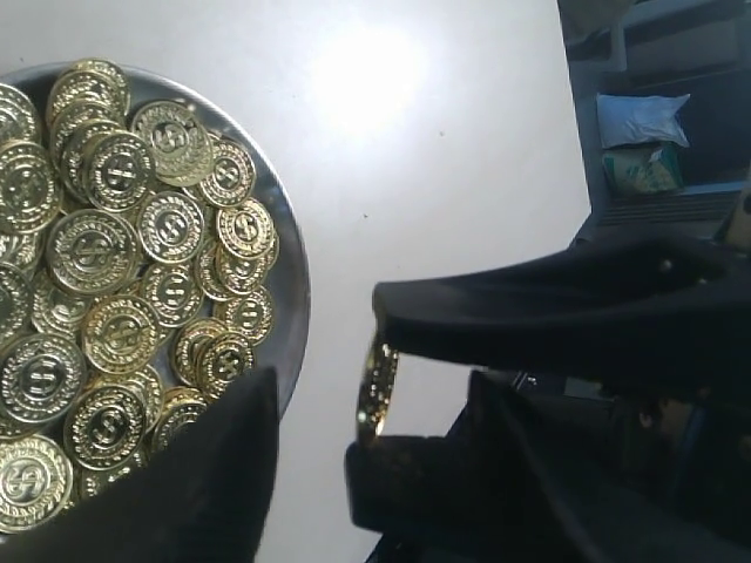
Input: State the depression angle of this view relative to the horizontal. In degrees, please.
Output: 36
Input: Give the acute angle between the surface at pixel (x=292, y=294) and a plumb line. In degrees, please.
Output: 73
